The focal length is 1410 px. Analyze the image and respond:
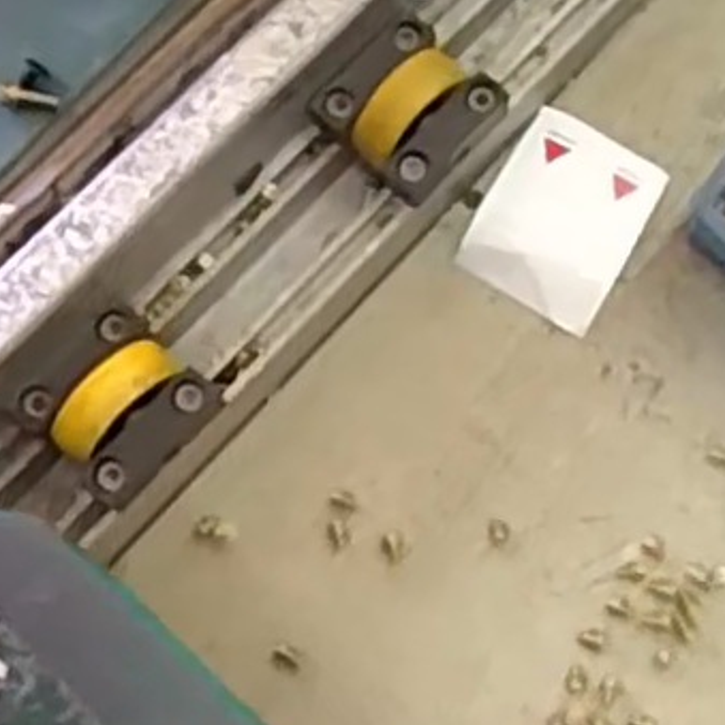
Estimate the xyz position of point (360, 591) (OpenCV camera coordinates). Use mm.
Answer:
(0, 82, 518)

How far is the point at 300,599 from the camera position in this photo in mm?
518

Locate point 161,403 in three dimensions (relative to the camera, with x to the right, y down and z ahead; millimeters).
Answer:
(-67, 13, 486)

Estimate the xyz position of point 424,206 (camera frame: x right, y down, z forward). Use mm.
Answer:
(23, -58, 519)

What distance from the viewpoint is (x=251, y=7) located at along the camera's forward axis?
490mm

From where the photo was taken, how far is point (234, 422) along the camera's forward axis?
1.741 feet

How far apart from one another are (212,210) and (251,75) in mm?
56

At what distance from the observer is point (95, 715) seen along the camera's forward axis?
43.0 cm

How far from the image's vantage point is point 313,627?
51.5 centimetres

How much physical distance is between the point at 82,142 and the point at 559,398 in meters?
0.194

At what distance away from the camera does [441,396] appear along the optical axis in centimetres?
52.5

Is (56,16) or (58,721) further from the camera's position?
(56,16)

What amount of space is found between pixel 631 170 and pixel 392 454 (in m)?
0.143

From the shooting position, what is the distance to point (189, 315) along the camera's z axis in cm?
51.9

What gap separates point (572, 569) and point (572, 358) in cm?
7.8

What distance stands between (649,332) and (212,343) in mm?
164

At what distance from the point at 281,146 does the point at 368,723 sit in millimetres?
208

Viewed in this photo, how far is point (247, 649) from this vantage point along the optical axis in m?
0.515

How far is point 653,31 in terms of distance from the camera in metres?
0.549

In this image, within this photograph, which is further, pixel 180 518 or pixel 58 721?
pixel 180 518
